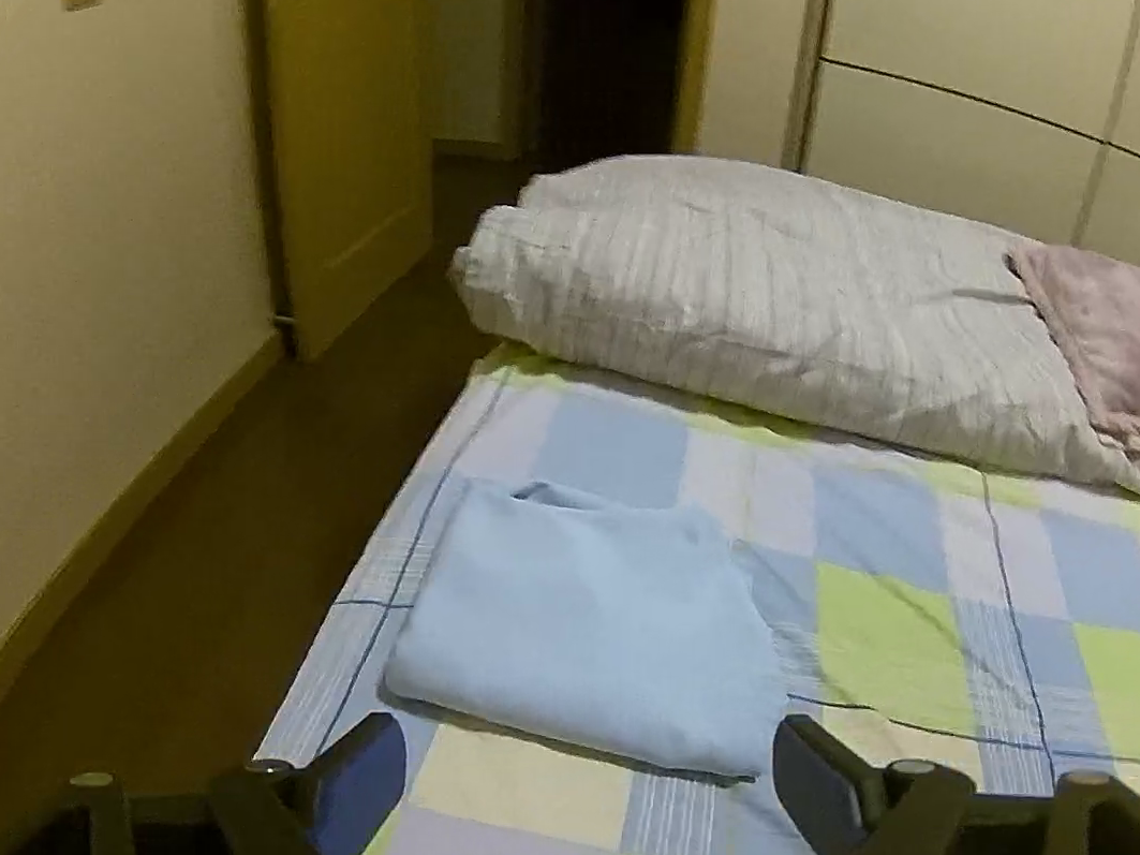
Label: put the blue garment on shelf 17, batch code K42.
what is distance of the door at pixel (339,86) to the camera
Estimated at 166.4 cm.
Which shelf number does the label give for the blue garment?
The label says it goes on shelf 17.
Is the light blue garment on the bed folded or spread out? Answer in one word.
Folded
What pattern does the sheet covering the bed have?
It has a pattern of blue, green, white and pale yellow checks with thin lines.
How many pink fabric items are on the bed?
Just one
